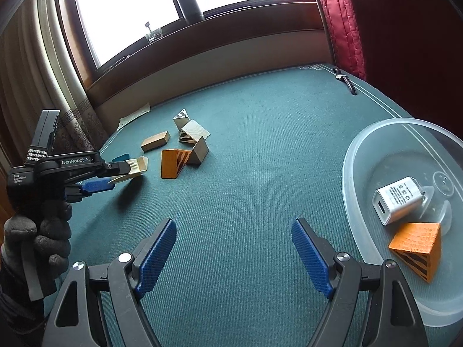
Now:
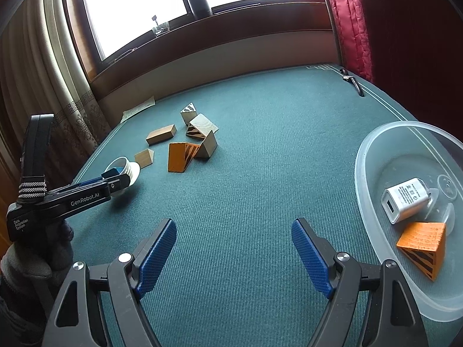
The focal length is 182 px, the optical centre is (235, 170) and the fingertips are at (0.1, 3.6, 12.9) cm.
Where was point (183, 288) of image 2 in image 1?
[175, 292]
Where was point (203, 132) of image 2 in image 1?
[195, 138]
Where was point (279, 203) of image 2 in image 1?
[267, 207]
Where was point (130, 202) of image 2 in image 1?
[125, 209]
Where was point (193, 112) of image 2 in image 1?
[185, 118]
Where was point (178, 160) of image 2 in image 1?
[171, 166]
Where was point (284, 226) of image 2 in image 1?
[271, 229]
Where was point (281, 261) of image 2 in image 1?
[269, 265]
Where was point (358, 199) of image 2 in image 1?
[345, 202]
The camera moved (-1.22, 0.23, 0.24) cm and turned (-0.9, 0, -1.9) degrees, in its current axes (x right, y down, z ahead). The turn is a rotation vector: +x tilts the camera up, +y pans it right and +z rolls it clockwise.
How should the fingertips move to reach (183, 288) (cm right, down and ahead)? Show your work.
Same point in image 1: (175, 292)
Lens distortion: too large to triangulate
Estimated depth ≈ 12.5 cm
Right of the camera ≈ -4.3 cm
Down from the camera ≈ 9.9 cm
From the fingertips = (right, down, depth) - fingertips = (-4.3, 9.9, 12.5) - (0.1, 3.6, 12.9) = (-4.4, 6.3, -0.4) cm
Between the fingers? no
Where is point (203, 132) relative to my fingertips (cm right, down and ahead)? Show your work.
Same point in image 1: (195, 138)
Lens distortion: small
Corrected for the turn = (195, 138) rotated by (0.9, 0, 1.9) degrees = (196, 134)
Shift in x = 196 - 203 = -7 px, too small to triangulate
Estimated depth ≈ 28.6 cm
Right of the camera = (x - centre x) · depth / focal length = (203 - 235) · 28.6 / 182 = -5.0 cm
Down from the camera = (y - centre y) · depth / focal length = (132 - 170) · 28.6 / 182 = -6.0 cm
From the fingertips = (right, down, depth) - fingertips = (-5.0, -6.0, 28.6) - (0.1, 3.6, 12.9) = (-5.1, -9.6, 15.7) cm
Between the fingers? no
